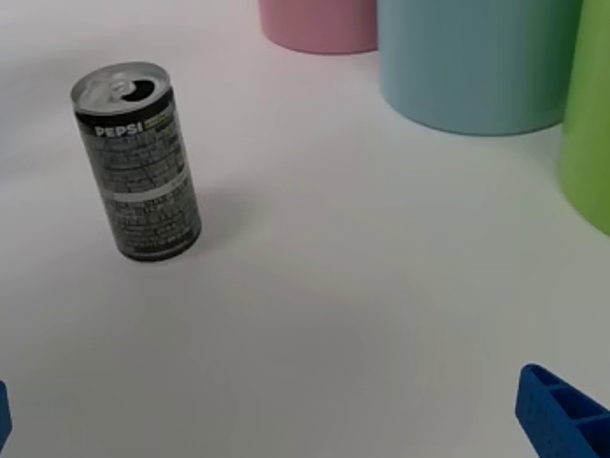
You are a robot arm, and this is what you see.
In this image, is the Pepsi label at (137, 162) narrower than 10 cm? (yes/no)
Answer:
yes
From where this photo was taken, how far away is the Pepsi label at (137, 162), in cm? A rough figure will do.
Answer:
35 cm
